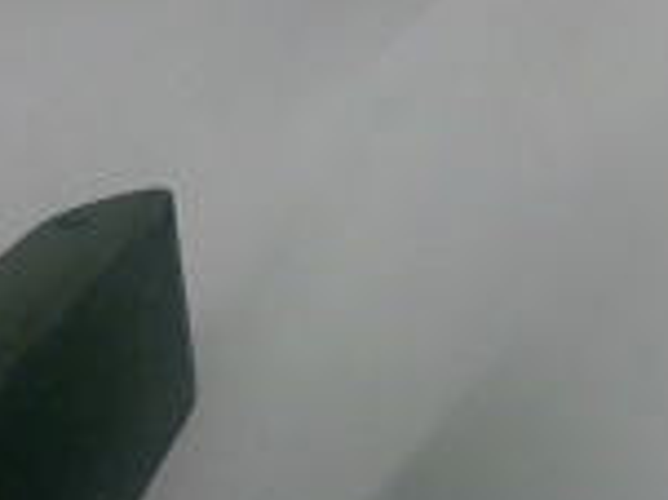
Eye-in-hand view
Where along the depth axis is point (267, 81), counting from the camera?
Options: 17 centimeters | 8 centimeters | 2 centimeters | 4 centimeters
17 centimeters

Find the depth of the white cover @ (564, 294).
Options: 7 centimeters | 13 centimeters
13 centimeters

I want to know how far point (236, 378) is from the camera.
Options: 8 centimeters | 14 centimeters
14 centimeters

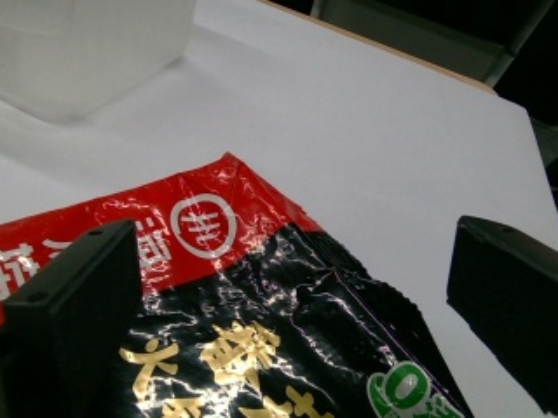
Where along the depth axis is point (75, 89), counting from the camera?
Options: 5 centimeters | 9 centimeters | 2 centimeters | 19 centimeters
19 centimeters

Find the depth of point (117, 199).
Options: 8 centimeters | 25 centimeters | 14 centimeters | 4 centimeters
14 centimeters

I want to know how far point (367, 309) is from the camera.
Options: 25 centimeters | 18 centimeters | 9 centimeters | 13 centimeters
13 centimeters

